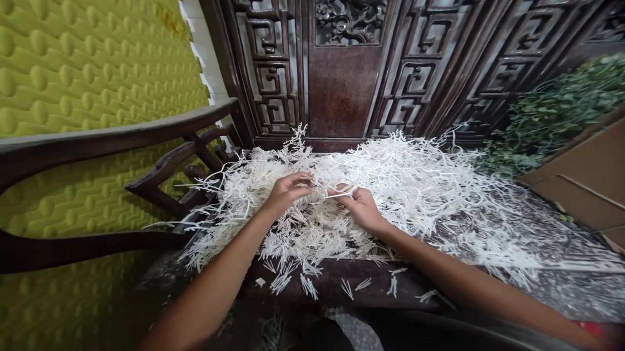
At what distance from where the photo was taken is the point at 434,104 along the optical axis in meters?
0.42

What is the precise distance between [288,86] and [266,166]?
0.29 m

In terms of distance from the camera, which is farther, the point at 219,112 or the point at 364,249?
the point at 219,112

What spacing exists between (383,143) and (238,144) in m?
0.44

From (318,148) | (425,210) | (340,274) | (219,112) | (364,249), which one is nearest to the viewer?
(340,274)

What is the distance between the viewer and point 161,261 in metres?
0.27

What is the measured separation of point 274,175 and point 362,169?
0.24 meters

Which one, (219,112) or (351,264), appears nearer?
(351,264)

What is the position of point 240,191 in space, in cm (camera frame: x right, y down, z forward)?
(-14.5, 3.9, 31.6)

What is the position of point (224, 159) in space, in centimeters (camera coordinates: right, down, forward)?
(-22.7, -6.2, 40.1)

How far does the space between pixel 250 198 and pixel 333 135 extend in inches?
14.50

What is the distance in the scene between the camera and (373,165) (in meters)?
0.42

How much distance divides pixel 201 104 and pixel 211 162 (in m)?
0.29

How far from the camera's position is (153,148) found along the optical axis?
1.083 ft

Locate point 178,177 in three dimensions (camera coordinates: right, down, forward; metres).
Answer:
(-0.367, 0.001, 0.423)

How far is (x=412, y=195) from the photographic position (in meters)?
0.33

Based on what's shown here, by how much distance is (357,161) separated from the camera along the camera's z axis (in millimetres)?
444

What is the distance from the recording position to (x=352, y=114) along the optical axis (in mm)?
456

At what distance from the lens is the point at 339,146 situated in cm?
54.2

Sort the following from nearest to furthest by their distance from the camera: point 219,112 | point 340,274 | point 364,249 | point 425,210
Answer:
point 340,274
point 364,249
point 425,210
point 219,112

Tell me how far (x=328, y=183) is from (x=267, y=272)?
0.715 feet

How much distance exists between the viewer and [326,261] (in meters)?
0.26
